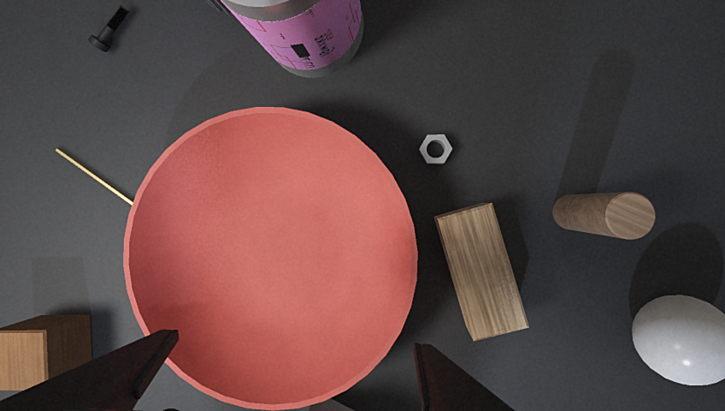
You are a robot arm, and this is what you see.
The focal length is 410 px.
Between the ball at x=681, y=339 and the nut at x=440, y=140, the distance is 0.148m.
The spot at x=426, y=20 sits 0.237m from the camera.
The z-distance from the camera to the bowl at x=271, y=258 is 0.244m.
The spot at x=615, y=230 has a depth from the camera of 0.168m.
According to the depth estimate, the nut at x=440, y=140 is 0.228m from the camera.
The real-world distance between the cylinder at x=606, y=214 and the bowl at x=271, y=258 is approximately 0.175m.
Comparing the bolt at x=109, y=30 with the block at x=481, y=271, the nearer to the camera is the block.
